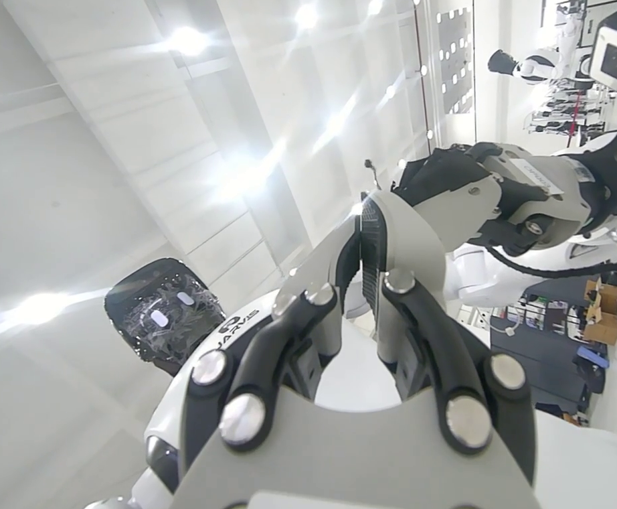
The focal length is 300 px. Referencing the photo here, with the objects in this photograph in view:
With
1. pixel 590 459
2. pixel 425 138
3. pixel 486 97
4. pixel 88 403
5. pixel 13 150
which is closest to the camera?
pixel 590 459

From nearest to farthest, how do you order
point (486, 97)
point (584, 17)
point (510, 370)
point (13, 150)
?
point (510, 370), point (584, 17), point (13, 150), point (486, 97)

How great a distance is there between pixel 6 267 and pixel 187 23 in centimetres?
346.0

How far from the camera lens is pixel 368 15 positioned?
468.7cm

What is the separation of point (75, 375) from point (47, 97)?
3.111 m

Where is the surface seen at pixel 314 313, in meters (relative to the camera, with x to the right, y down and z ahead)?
(0.003, 0.015, 0.086)

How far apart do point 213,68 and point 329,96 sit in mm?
1872

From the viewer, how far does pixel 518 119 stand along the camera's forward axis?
4999 mm

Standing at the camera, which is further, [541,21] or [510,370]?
[541,21]

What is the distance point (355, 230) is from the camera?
0.368 feet

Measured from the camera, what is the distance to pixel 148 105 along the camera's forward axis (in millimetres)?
3716

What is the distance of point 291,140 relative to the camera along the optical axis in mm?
4801

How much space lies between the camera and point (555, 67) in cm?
187.6

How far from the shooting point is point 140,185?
400.6cm

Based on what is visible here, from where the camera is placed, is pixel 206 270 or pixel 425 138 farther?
pixel 425 138

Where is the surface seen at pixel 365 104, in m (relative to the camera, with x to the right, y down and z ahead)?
(1.120, -2.933, 5.350)

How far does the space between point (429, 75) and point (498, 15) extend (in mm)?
1657

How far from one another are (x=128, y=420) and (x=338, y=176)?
464.3 centimetres

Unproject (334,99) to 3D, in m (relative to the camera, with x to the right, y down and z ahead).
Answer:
(0.462, -2.762, 4.933)

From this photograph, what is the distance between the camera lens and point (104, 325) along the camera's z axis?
4.227 m

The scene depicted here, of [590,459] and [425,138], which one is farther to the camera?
[425,138]

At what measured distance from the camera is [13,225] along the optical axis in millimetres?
3703

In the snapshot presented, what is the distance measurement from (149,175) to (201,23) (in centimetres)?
218.1
